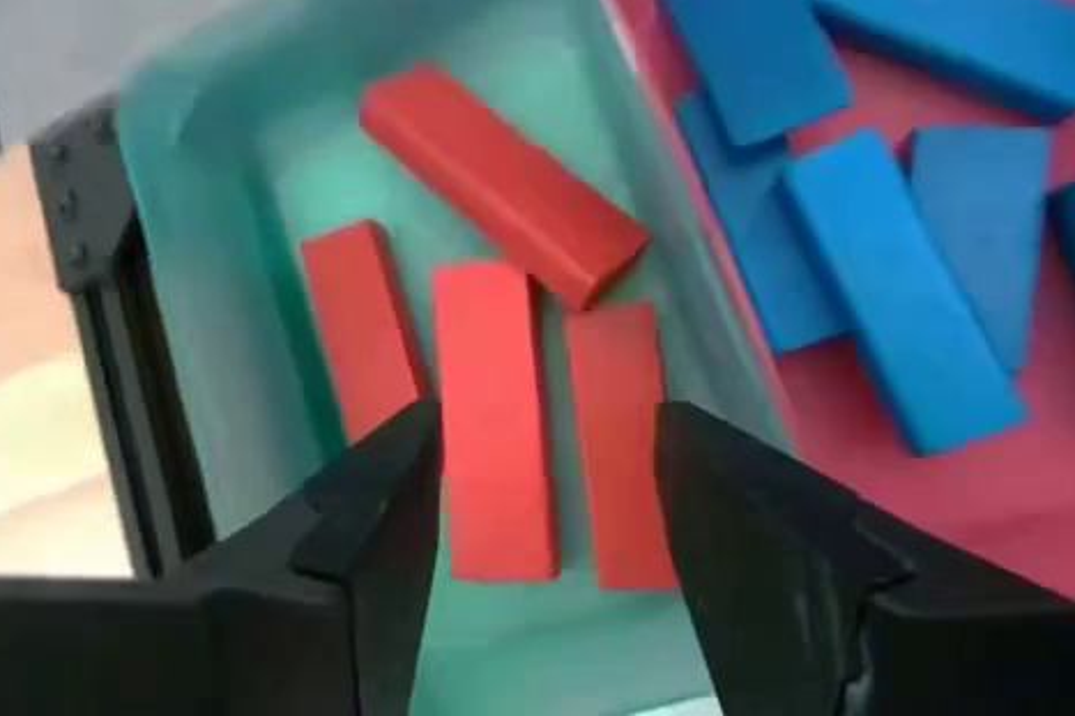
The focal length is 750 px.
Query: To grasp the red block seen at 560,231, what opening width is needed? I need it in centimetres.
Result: About 2.8 centimetres.
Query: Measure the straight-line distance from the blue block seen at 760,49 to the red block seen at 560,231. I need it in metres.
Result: About 0.069 metres.
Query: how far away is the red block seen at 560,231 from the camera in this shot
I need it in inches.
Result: About 8.0 inches.
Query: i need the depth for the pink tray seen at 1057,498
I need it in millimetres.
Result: About 184 millimetres.
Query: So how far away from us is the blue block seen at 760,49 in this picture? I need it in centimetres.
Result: About 19.2 centimetres.
